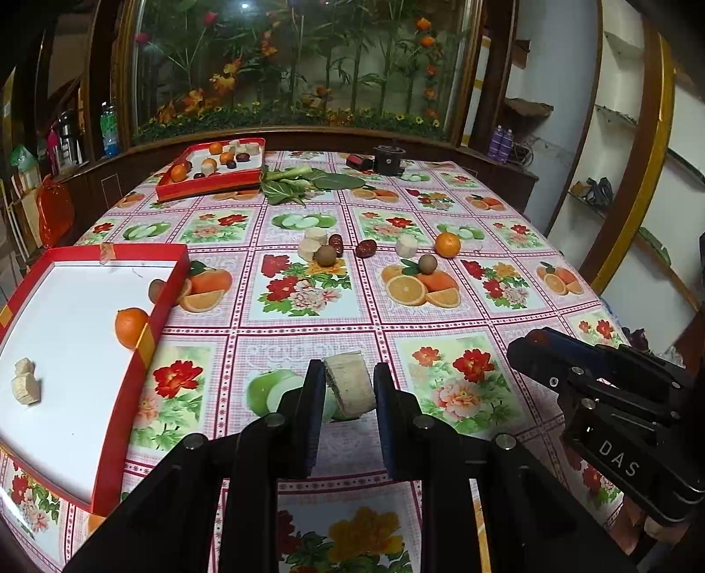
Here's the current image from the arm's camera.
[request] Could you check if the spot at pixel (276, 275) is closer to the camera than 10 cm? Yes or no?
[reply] no
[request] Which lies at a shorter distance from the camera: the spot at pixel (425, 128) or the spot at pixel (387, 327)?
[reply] Pretty sure it's the spot at pixel (387, 327).
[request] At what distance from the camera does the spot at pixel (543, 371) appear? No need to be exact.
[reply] The depth is 11 cm.
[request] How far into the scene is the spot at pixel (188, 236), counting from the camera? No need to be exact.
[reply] The spot at pixel (188, 236) sits about 30 cm away.
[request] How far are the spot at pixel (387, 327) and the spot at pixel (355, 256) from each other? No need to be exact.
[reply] ~10 cm
